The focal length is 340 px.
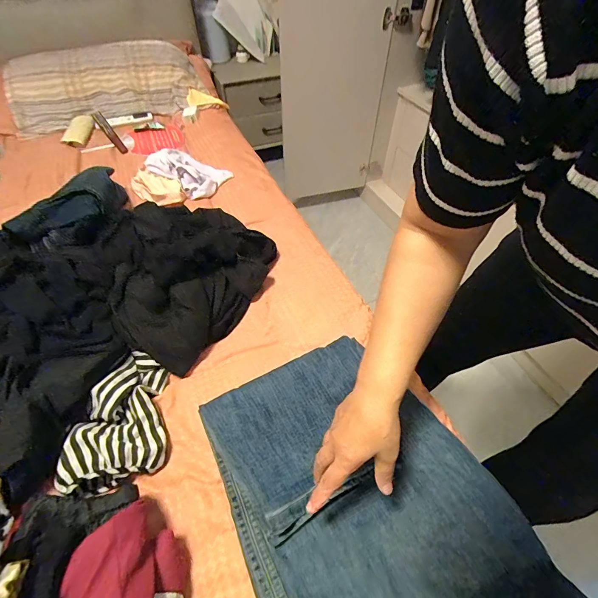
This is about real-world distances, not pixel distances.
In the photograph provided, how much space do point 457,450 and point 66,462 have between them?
0.539 m

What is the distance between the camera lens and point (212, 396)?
577 millimetres

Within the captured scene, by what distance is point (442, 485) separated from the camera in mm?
448

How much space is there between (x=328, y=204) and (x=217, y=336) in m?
1.324

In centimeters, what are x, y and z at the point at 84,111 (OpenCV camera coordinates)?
(-83.9, -73.3, 131.7)

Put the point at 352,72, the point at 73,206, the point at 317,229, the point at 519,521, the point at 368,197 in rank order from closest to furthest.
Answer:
the point at 519,521 → the point at 73,206 → the point at 352,72 → the point at 317,229 → the point at 368,197

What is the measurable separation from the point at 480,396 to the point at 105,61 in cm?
196.5

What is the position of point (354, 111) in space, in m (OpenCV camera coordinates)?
(0.228, -0.779, 1.400)

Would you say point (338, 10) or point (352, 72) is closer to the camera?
point (338, 10)

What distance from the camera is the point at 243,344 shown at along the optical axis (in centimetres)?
63.3

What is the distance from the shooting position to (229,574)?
1.384 ft

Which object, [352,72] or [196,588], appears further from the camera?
[352,72]

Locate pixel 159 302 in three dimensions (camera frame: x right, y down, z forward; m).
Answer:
(-0.247, 0.006, 0.598)

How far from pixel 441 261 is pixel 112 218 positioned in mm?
680

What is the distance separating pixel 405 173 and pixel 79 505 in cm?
158.9

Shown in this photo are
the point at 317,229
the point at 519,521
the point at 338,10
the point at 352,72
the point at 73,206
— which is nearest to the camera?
the point at 519,521

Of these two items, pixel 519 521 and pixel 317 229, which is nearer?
pixel 519 521

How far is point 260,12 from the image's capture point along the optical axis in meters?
1.631

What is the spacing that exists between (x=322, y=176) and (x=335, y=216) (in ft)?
0.744

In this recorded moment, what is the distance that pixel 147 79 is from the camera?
52.05 inches

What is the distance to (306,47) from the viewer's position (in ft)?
3.774

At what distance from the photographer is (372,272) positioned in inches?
57.32

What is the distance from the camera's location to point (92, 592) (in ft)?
1.104
